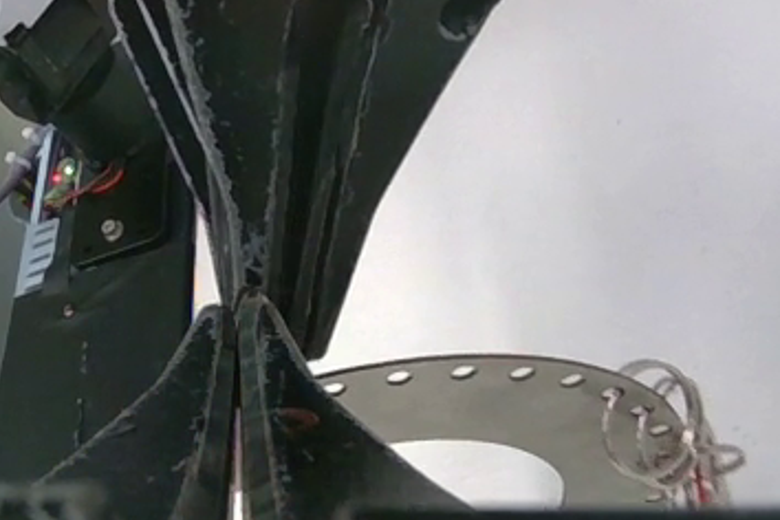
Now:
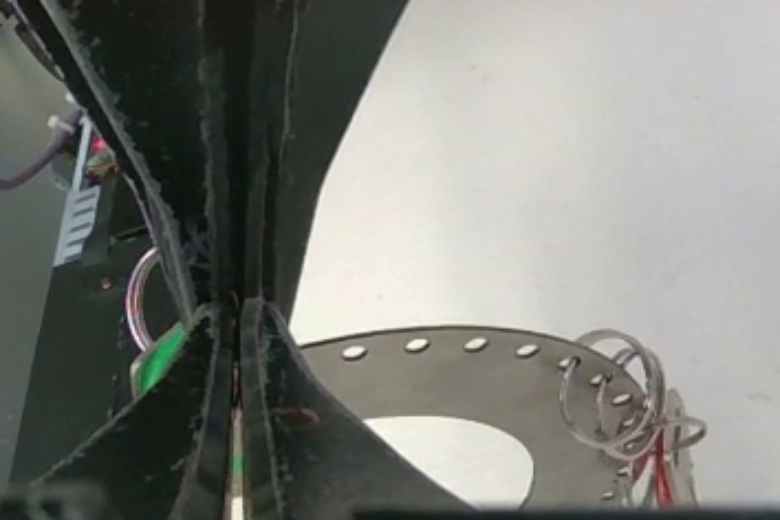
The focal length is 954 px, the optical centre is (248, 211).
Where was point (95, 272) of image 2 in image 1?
[57, 300]
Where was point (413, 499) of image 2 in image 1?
on the gripper
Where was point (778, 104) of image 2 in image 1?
[690, 128]
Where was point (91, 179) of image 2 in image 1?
[49, 212]
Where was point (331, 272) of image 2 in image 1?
hidden
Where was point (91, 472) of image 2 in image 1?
on the gripper
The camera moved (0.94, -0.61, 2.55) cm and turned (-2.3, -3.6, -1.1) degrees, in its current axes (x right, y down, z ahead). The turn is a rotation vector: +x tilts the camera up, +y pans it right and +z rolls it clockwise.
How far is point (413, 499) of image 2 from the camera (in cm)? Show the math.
Match in image 1: it moves with the camera, so can't triangulate
Estimated depth ~ 7.6 cm
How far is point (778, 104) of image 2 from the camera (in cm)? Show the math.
Match in image 1: (690, 128)
Lens distortion: small
Corrected for the turn = (690, 128) rotated by (2.3, 3.6, 1.1) degrees = (769, 95)
Shift in x = 769 - 778 = -9 px, too small to triangulate
Estimated depth ~ 40.0 cm
